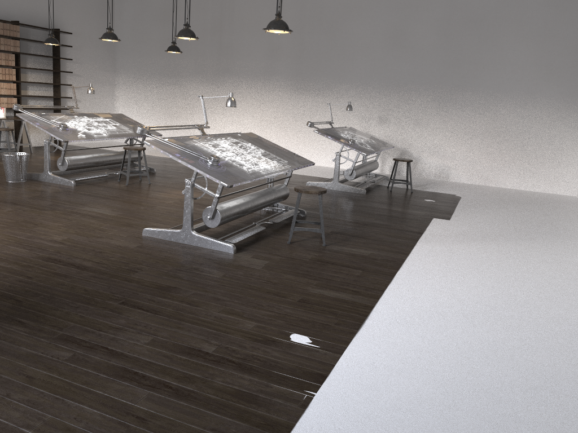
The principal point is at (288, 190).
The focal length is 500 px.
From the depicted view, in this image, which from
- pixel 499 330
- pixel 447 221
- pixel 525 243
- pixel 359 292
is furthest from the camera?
pixel 447 221

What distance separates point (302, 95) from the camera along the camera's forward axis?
10585 mm

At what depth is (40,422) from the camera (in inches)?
79.3

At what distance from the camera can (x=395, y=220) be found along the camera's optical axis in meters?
6.04

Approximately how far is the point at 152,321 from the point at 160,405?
0.83 m

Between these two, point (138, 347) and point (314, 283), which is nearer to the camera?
point (138, 347)

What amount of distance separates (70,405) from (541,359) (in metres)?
2.46

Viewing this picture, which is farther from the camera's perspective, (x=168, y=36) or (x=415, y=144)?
(x=168, y=36)

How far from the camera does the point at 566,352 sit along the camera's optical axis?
9.63ft

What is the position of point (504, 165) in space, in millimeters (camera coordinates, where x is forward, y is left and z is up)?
(9246, -3983, 462)

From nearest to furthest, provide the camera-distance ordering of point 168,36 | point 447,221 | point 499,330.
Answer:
point 499,330 → point 447,221 → point 168,36

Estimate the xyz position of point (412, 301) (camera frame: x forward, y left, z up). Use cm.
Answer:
(354, -87, -79)

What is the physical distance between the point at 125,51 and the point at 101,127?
545 cm

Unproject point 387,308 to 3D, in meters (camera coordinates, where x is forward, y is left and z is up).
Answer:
(3.40, -0.67, -0.80)

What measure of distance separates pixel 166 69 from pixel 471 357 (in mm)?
10559

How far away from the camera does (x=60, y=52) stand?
10635 mm

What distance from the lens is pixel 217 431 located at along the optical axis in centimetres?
203

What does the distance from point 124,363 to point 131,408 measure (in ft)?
1.26

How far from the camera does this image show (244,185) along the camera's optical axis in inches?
303

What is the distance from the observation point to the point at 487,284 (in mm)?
4000

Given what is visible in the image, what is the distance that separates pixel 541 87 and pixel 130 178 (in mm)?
7174

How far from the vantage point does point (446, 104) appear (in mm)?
9495

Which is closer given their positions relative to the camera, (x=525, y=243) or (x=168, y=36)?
(x=525, y=243)
